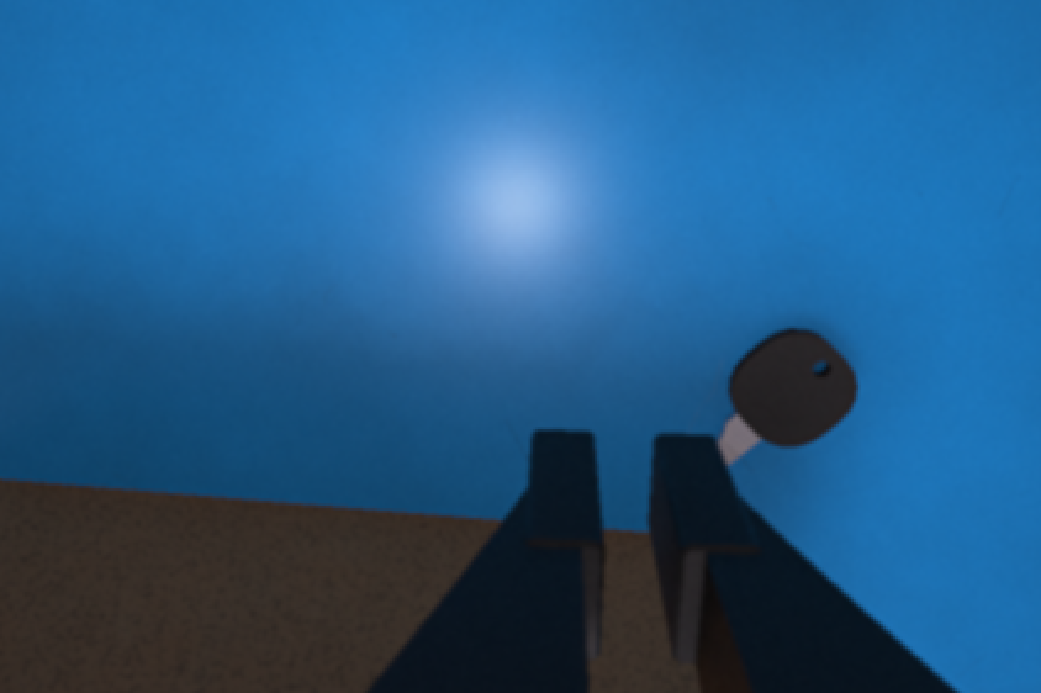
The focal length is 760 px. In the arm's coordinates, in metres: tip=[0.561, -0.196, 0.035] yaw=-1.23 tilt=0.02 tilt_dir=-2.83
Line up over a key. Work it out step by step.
Key: pixel (785, 393)
Spot straight below the gripper: (598, 306)
Error right in the picture ≈ 0.042 m
Error up in the picture ≈ -0.018 m
Picture right, in the arm's axes = (cos(yaw), sin(yaw)) = (cos(-1.23), sin(-1.23)) = (0.334, -0.942)
Picture up, in the arm's axes = (-sin(yaw), cos(yaw)) = (0.942, 0.334)
Move = error right × picture right + error up × picture up = 0.042 × (0.334, -0.942) + (-0.018) × (0.942, 0.334) = (-0.003, -0.046) m
Target = tip + move = (0.561, -0.196) + (-0.003, -0.046) = (0.558, -0.242) m
Length of the move = √((-0.003)² + (-0.046)²) = 0.046 m
Already lined up (within 0.02 m)? 0.046 ≥ 0.02, so no
